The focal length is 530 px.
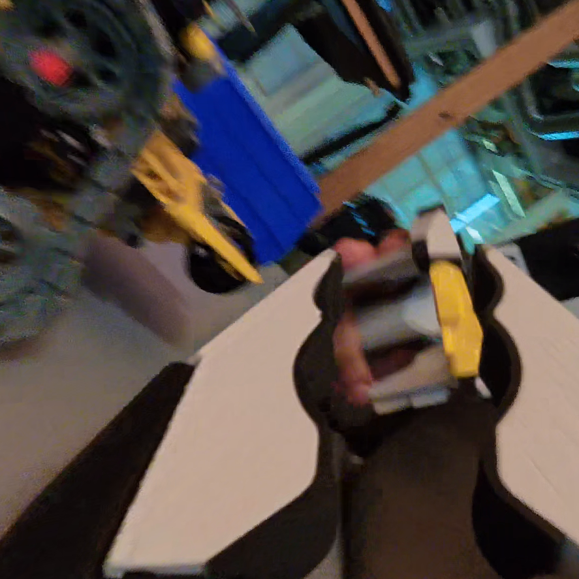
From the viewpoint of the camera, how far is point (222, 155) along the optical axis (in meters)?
0.465

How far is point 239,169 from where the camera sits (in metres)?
0.467

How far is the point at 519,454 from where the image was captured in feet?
0.229

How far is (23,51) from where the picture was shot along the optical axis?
0.531 ft

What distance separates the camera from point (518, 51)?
8.910ft
